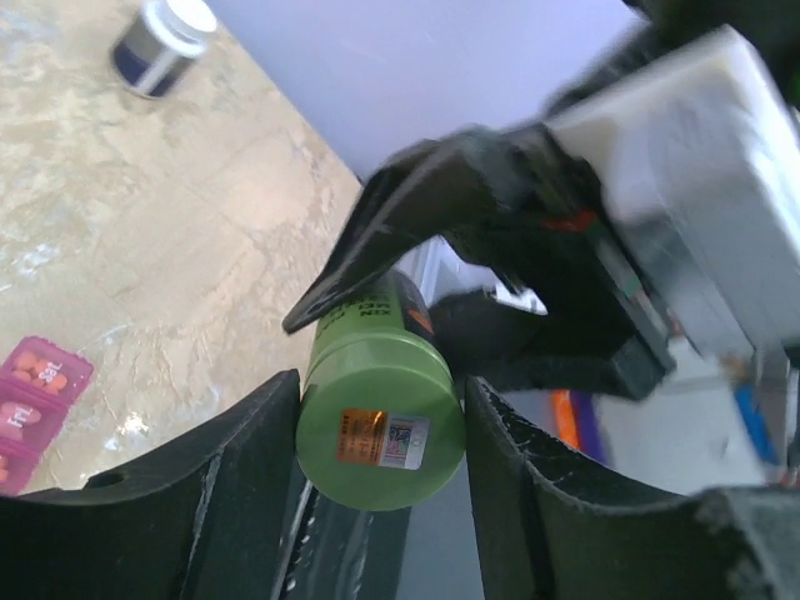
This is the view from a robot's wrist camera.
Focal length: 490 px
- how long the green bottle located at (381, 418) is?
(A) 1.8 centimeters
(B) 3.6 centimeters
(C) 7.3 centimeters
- C
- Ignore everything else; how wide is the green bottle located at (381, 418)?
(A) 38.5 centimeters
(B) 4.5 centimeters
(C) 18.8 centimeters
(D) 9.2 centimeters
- B
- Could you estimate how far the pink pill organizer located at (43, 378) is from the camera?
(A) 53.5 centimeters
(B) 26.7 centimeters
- B
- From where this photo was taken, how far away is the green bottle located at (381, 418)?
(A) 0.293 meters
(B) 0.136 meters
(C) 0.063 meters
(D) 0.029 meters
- B
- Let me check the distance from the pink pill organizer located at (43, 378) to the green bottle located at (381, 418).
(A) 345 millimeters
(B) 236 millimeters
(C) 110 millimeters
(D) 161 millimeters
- B
